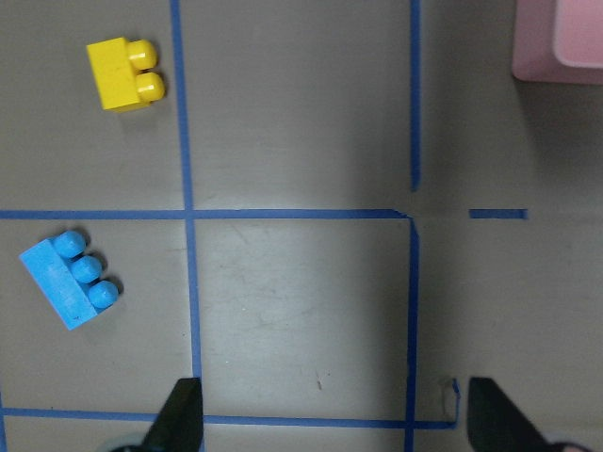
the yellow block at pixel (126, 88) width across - 2.2in
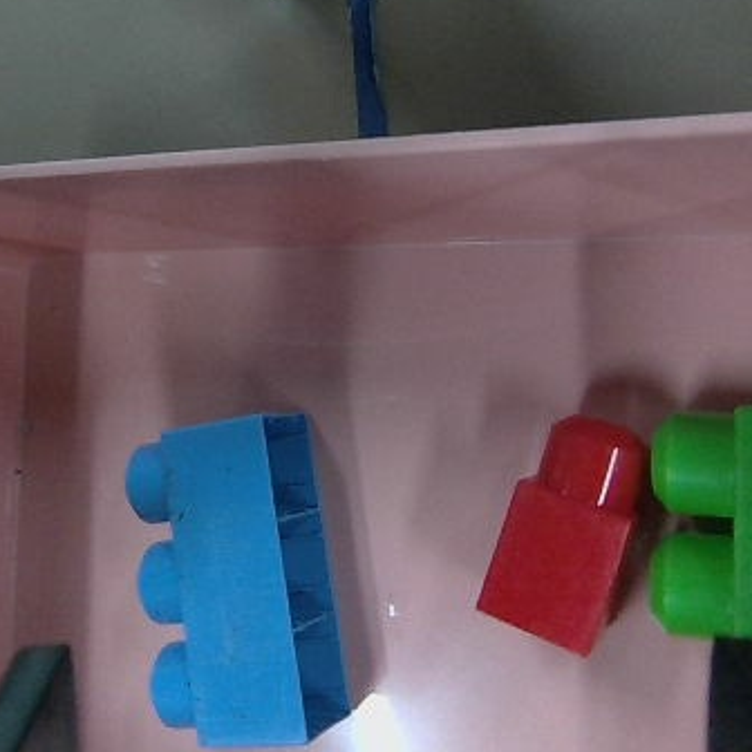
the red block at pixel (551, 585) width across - 1.2in
